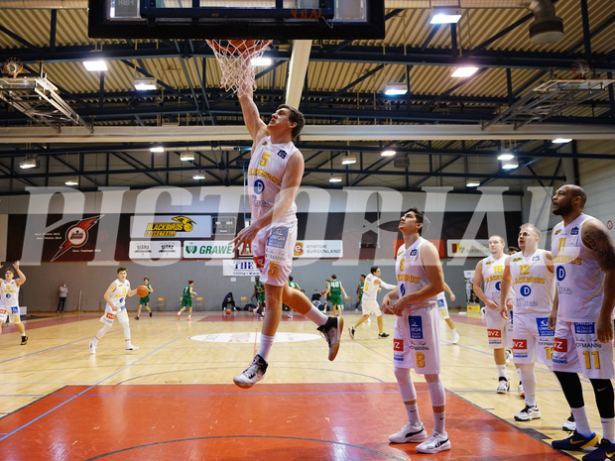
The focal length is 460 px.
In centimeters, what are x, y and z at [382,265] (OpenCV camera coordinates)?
(461, 214, 2829)

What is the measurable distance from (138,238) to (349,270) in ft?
43.0

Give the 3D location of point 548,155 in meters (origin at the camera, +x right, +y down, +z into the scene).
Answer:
(11.59, -3.64, 22.26)

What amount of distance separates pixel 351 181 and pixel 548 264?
23.5 m

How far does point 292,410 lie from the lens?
553 centimetres

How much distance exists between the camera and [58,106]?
512 inches

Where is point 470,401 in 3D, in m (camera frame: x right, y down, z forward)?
(2.19, 2.30, 6.19)

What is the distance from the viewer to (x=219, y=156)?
27.5 metres

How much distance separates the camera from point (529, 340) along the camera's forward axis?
5.75 m

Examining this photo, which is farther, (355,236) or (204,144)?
(355,236)

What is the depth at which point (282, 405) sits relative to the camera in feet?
18.9

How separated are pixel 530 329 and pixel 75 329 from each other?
52.1 ft

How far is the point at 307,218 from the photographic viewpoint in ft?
91.4

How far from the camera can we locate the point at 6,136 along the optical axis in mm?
15639

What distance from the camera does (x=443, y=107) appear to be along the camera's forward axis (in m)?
18.9

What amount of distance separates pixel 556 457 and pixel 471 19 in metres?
11.2

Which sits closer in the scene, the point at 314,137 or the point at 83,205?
the point at 314,137

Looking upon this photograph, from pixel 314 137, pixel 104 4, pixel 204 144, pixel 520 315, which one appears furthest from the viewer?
pixel 204 144

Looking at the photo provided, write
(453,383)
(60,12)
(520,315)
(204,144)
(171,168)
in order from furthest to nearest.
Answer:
(171,168)
(204,144)
(60,12)
(453,383)
(520,315)

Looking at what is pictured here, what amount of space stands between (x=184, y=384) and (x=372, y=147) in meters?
15.9

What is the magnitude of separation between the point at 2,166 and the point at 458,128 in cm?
2606

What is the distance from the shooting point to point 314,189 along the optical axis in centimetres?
2879

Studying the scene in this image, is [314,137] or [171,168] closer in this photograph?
[314,137]
